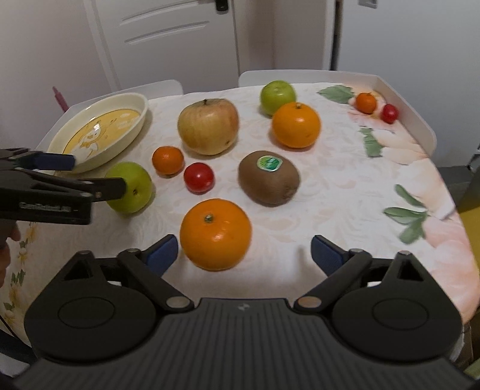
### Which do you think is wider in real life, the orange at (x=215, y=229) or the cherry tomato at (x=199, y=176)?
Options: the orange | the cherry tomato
the orange

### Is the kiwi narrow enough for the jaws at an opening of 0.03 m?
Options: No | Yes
No

